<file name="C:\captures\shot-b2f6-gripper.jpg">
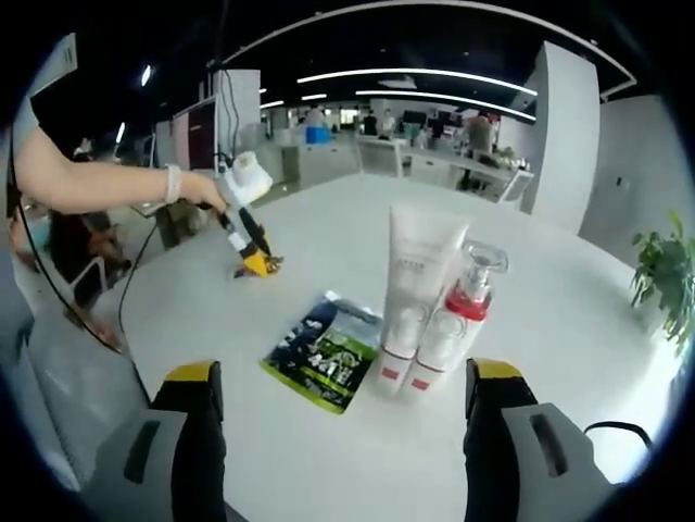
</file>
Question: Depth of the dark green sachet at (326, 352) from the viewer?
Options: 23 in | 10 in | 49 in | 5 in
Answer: 10 in

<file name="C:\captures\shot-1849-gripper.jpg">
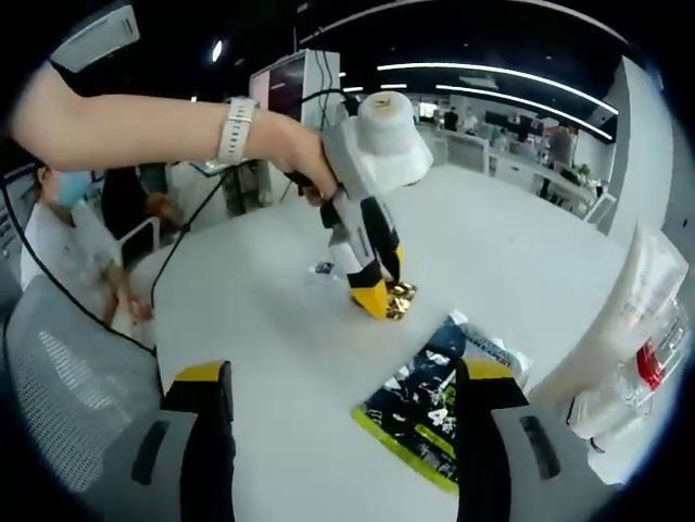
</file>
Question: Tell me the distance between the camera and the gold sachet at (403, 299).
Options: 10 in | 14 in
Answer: 10 in

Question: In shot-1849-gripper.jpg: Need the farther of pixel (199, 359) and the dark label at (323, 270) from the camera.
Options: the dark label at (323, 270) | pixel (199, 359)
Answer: the dark label at (323, 270)

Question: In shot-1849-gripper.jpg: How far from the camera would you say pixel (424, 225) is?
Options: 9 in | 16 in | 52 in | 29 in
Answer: 16 in

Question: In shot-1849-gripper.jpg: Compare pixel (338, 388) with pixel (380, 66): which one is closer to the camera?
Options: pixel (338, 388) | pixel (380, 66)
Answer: pixel (338, 388)

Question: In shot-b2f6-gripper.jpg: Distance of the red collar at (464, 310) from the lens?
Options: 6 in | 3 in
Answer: 6 in

